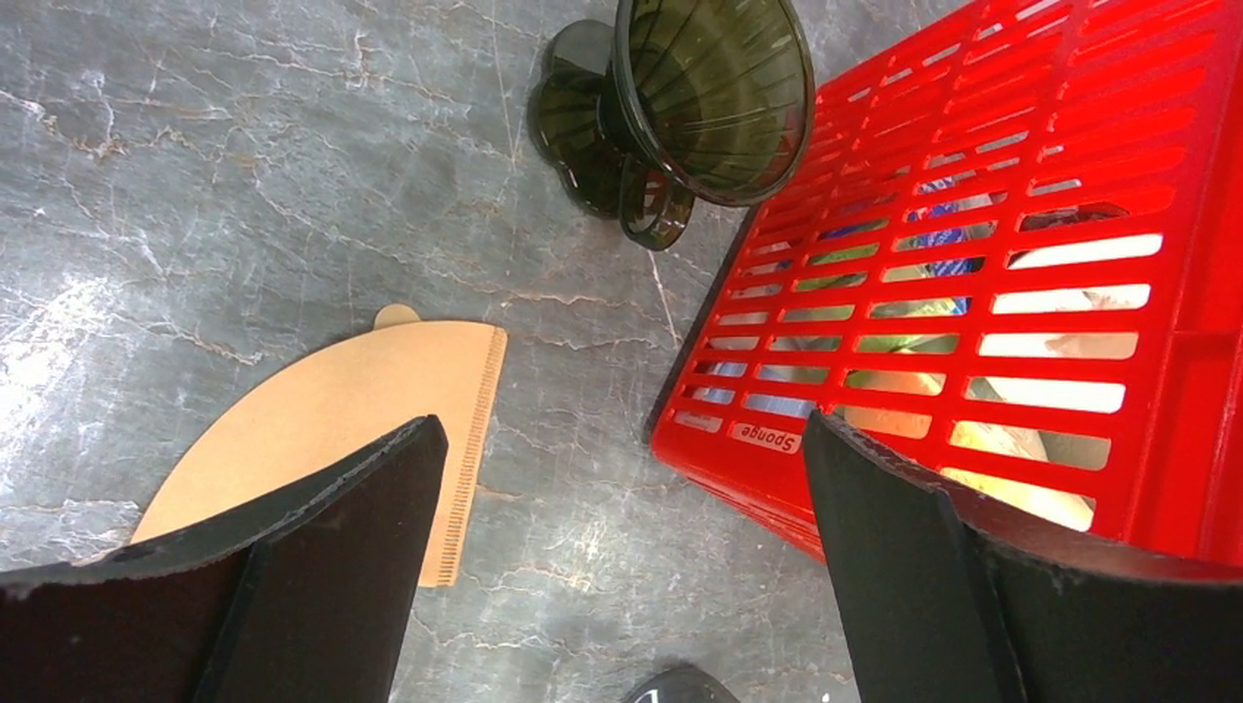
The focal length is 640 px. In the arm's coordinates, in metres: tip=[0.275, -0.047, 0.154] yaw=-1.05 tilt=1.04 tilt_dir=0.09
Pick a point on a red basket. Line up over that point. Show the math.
Red basket: at (1025, 138)
Spot straight below the gripper: (428, 403)
Gap right in the picture: about 0.161 m
Gap up in the picture: about 0.097 m
Picture right, in the arm's axes = (cos(yaw), sin(yaw)) = (cos(-1.05), sin(-1.05)) = (0.498, -0.867)
Picture up, in the arm's axes = (-sin(yaw), cos(yaw)) = (0.867, 0.498)
Move = gap right * picture right + gap up * picture up = 0.161 * (0.498, -0.867) + 0.097 * (0.867, 0.498) = (0.164, -0.091) m
Goal = tip + move = (0.275, -0.047) + (0.164, -0.091) = (0.439, -0.138) m
Distance to move = sqrt(0.164^2 + (-0.091)^2) = 0.188 m
Lined up to begin with (within 0.02 m)? 0.188 >= 0.02, so no
